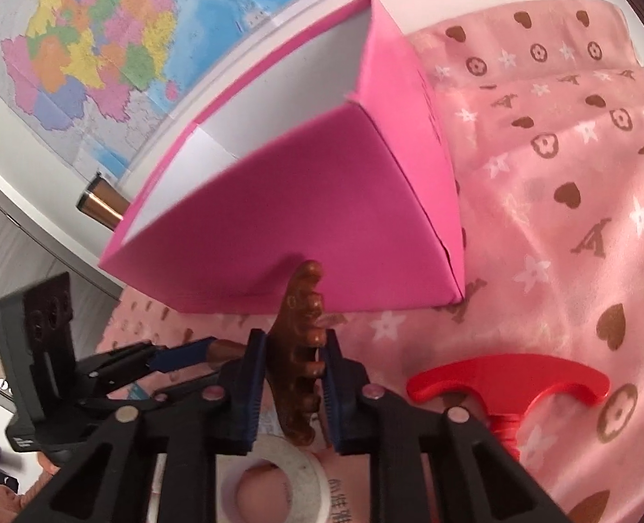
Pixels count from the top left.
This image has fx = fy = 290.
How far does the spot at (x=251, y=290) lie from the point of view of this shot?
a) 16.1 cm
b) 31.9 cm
a)
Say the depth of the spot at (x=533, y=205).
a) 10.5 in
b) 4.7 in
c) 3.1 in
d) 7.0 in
b)
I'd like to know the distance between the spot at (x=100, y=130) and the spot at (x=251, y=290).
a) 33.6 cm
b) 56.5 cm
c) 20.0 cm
b)
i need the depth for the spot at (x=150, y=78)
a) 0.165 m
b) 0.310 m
b)
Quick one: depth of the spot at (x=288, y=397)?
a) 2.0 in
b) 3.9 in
b)
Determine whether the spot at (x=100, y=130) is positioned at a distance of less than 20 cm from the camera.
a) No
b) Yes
a)
